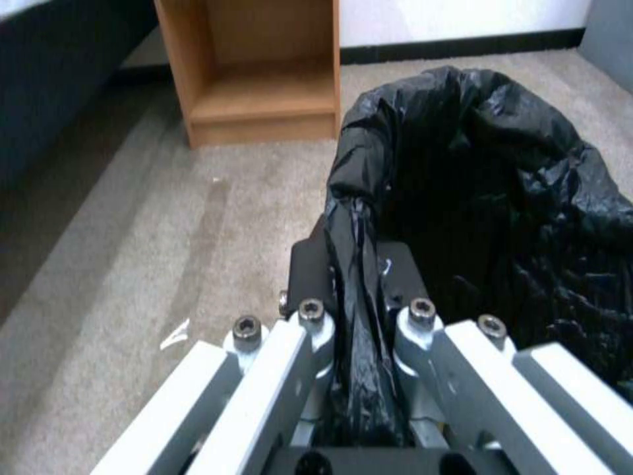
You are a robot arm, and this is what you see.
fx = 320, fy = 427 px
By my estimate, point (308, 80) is 919 millimetres from the camera.
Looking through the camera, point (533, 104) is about 172 millimetres away.
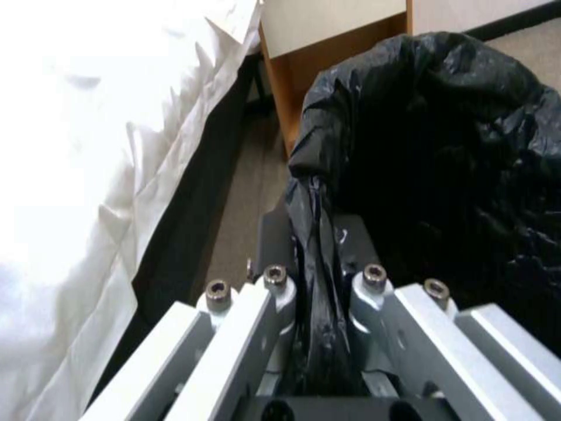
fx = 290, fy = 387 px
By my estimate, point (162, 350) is 74 millimetres from the camera.
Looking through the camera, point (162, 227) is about 430 millimetres away.
